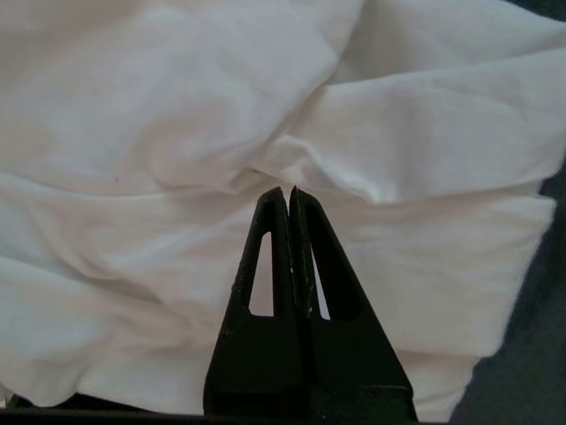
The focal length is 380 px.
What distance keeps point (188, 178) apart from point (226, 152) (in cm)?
2.0

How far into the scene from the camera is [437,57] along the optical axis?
13.5cm

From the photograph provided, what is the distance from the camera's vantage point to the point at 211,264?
15.5 cm

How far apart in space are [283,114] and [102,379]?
0.155m

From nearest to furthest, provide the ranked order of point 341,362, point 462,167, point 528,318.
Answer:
point 341,362
point 462,167
point 528,318

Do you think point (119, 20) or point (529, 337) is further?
point (529, 337)

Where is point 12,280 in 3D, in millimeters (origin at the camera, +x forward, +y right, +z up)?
(160, -122, -30)

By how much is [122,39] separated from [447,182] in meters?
0.128

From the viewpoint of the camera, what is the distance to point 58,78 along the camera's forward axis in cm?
14.3

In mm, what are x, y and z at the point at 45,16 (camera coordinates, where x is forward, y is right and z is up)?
(136, -91, 75)

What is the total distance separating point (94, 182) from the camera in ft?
0.492

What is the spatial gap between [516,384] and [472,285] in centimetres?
11.4

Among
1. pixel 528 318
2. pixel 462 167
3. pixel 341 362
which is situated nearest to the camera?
pixel 341 362

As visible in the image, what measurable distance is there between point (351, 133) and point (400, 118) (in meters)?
0.017

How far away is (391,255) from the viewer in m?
0.146

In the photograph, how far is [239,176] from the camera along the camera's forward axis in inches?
5.62

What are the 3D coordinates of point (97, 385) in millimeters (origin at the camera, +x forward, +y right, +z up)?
(180, -93, -86)

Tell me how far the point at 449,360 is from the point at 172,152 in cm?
14.5

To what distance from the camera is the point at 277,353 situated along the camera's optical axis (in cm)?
7.5

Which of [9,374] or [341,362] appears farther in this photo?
[9,374]

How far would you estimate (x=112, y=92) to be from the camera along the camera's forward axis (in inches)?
5.55

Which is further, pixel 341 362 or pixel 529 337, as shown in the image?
pixel 529 337

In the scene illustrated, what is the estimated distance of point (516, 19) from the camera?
13.5cm
